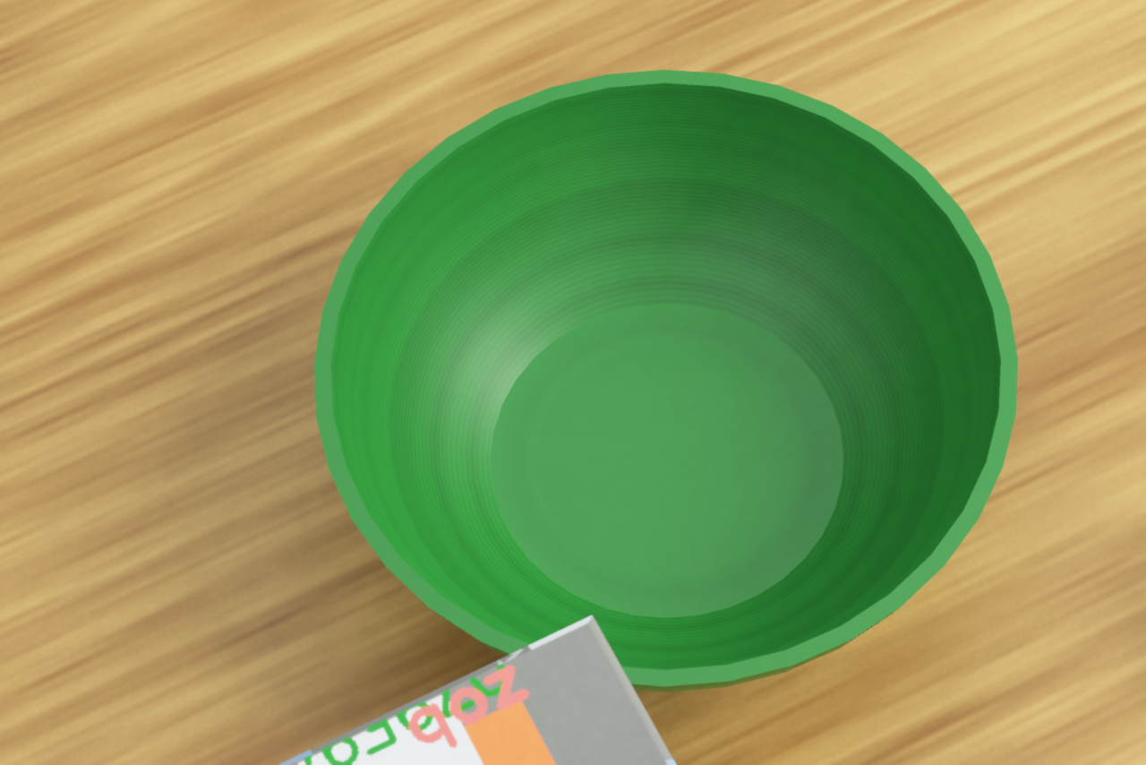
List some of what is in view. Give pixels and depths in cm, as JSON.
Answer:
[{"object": "bowl", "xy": [667, 375], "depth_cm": 59.5}]

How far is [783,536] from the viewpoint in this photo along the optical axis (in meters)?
0.578

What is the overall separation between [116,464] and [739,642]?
126 millimetres

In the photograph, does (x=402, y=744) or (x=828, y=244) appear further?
(x=828, y=244)

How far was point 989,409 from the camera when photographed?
1.813 ft

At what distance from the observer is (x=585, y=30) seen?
25.16 inches

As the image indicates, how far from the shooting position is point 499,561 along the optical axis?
573mm

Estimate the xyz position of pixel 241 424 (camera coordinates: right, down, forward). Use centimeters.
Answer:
(-6.3, 0.8, 59.8)

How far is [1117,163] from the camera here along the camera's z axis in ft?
2.032

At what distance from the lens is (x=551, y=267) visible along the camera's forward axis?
598 mm

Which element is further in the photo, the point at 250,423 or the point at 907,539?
the point at 250,423

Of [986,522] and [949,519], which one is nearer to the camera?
[949,519]

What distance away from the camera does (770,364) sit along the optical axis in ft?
1.954

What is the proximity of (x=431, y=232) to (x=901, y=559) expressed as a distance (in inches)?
4.20

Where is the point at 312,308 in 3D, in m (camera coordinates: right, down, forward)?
(-0.050, -0.014, 0.610)

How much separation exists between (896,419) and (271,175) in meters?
0.137

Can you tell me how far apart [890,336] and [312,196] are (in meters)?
0.120

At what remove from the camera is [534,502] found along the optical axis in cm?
58.3
